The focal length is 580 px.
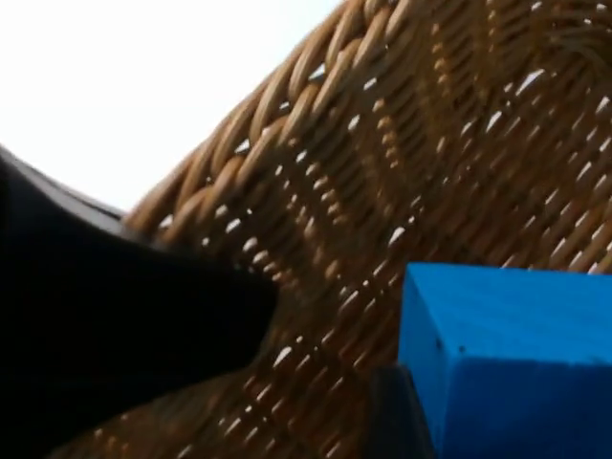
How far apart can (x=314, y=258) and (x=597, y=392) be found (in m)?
0.085

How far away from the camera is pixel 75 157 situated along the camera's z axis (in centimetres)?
33.8

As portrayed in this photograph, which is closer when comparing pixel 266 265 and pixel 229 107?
pixel 266 265

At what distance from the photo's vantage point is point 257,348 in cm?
11.7

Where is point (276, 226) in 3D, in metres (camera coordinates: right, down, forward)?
(-0.007, -0.005, 0.137)

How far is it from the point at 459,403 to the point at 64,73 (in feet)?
1.143

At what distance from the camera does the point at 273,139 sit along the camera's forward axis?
0.409ft

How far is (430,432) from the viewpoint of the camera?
0.291ft

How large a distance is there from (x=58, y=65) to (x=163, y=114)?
3.12 inches

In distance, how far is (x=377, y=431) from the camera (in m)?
0.089

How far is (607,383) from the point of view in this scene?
0.261ft

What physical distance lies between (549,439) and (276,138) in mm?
77

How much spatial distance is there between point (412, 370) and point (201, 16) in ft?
1.026

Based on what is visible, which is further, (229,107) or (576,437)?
(229,107)

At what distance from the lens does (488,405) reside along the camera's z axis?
0.081m

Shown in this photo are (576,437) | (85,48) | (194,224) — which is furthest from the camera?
(85,48)

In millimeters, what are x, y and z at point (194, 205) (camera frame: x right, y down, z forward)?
(-23, -8, 120)

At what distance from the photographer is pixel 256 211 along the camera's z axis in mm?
130

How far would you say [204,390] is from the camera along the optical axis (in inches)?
5.91

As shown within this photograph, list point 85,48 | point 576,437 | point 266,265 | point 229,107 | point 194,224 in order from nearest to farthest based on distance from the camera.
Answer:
point 576,437 < point 194,224 < point 266,265 < point 229,107 < point 85,48

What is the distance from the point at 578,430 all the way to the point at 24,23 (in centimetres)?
40.2

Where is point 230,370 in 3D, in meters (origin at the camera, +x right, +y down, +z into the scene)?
(-0.014, 0.024, 0.113)

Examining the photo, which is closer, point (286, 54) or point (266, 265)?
point (266, 265)
